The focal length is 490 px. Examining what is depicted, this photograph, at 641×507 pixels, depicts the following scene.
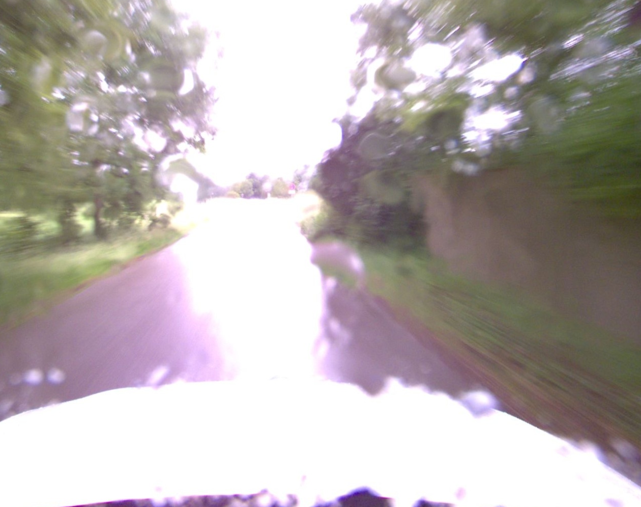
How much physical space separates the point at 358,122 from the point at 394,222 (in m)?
3.67

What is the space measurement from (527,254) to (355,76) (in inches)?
147

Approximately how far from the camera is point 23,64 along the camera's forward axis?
7.08m

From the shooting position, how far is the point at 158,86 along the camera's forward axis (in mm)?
14543

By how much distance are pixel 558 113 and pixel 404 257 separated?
6.22m

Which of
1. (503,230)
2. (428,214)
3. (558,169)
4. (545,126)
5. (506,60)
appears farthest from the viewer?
(428,214)

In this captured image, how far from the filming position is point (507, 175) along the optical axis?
311 inches

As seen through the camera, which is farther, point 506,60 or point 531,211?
point 506,60

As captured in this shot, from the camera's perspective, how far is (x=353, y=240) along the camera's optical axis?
14.0 meters

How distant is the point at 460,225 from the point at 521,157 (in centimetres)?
330

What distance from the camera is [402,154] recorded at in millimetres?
13417

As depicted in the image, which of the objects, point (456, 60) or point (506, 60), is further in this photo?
point (506, 60)

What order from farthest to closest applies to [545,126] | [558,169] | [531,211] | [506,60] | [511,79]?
[506,60], [511,79], [531,211], [558,169], [545,126]

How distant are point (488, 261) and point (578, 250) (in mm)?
2347

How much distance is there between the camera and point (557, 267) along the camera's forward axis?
6.82 m

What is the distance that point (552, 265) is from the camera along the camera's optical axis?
6.89 m

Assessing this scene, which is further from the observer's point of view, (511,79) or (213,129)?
(213,129)

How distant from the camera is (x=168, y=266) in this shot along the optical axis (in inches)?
432

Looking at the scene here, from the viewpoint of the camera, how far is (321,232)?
15706mm

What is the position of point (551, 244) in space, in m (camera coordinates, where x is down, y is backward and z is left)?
(-0.16, -6.90, -2.90)

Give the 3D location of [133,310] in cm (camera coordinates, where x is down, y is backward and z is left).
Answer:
(79, -682, 268)

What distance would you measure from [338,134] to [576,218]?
25.4 feet

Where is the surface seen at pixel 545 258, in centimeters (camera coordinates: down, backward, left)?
(2, -703, -287)
